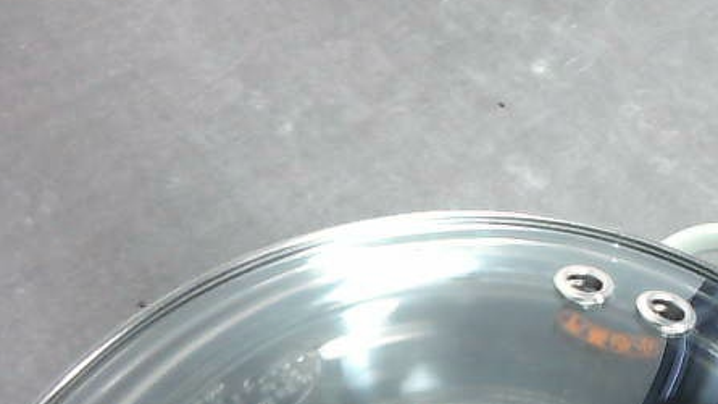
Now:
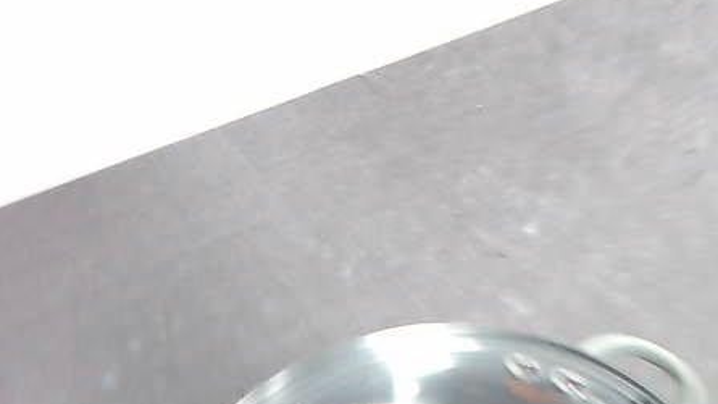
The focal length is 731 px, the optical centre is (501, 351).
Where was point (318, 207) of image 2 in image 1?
[244, 36]
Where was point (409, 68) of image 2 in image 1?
out of view
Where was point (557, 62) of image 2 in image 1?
out of view
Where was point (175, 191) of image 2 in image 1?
[42, 15]
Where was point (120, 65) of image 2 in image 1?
out of view
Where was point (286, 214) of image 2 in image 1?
[199, 45]
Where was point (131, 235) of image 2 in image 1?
out of view
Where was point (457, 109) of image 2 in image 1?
out of view
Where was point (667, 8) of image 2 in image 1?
out of view
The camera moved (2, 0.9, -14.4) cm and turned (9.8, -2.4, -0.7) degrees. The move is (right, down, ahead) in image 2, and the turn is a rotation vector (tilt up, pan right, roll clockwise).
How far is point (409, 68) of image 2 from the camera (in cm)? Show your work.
Match in image 1: out of view, so can't triangulate
Estimated depth ≈ 77.4 cm
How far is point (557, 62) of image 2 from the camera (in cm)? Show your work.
Match in image 1: out of view, so can't triangulate
Estimated depth ≈ 78.7 cm
